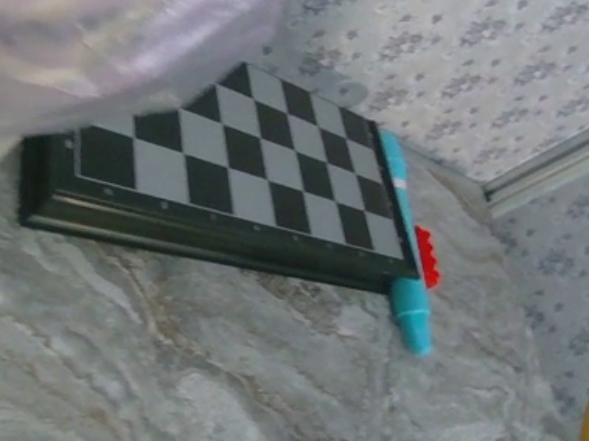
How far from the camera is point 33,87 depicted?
0.12 meters

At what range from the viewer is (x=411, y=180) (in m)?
0.74

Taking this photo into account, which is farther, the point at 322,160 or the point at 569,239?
the point at 569,239

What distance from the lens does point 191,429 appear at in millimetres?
381

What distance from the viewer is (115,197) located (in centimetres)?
36.4

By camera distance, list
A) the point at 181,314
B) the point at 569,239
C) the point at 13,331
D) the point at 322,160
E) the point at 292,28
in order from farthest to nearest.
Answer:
the point at 569,239 → the point at 292,28 → the point at 322,160 → the point at 181,314 → the point at 13,331

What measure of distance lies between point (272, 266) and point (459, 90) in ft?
1.22

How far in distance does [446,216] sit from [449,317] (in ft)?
0.50

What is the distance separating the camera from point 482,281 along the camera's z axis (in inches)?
29.76

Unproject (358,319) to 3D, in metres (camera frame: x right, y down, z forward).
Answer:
(0.056, 0.087, 0.548)

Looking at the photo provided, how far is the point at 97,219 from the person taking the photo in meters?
0.37

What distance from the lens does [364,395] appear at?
0.51 meters

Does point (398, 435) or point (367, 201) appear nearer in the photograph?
point (398, 435)

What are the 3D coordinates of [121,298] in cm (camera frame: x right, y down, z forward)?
(-11.0, 5.0, 38.6)

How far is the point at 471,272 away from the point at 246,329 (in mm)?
387

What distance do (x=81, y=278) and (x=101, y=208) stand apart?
0.154 feet

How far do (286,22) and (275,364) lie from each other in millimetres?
325

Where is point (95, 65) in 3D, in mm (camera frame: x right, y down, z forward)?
(-41, -32, 122)

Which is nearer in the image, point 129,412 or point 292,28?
point 129,412

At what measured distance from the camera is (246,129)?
1.592ft

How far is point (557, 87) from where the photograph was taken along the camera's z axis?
75.0 cm

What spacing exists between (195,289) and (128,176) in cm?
10.0

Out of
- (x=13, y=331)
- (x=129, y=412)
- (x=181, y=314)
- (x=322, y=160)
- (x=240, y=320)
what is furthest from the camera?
(x=322, y=160)
